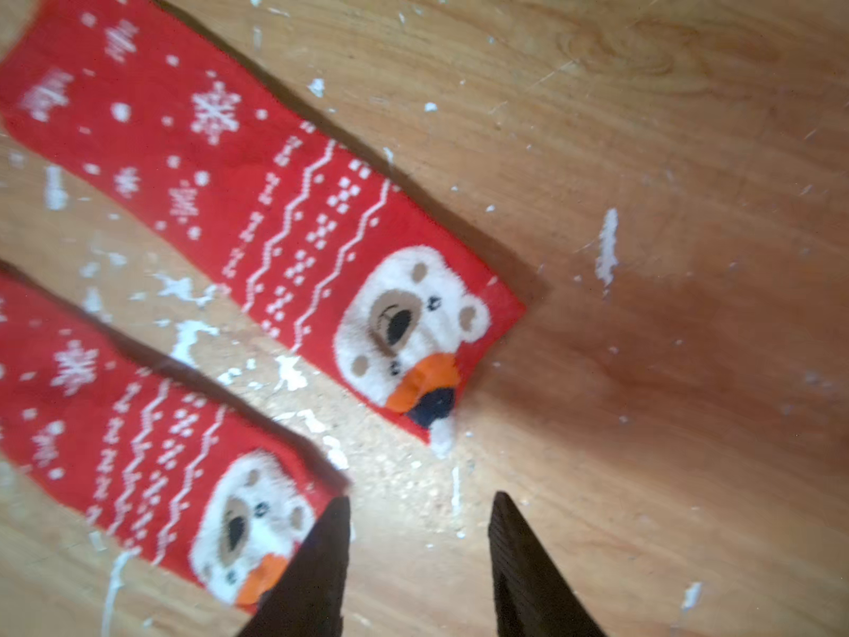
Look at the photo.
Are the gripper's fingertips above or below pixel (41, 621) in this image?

above

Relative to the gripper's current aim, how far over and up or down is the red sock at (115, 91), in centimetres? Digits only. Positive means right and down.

[-14.0, -9.9]

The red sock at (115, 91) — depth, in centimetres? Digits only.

16.1

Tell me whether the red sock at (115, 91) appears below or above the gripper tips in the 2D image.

above

